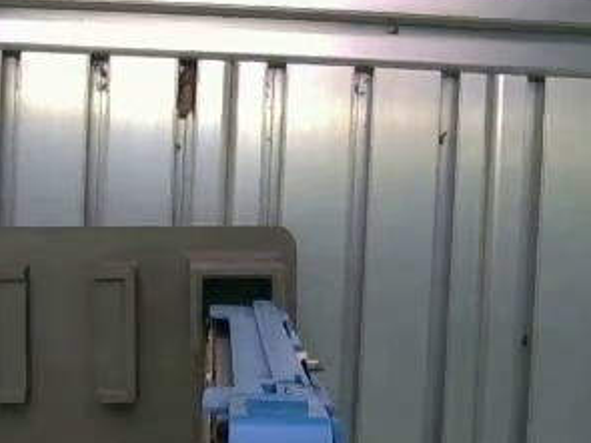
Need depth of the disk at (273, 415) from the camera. 14.1 centimeters
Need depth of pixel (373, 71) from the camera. 36.8 centimeters
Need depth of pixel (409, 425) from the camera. 37.5 centimeters
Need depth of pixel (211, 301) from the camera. 31.8 centimeters
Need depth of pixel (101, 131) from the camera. 35.5 centimeters
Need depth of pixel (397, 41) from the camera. 36.6 centimeters
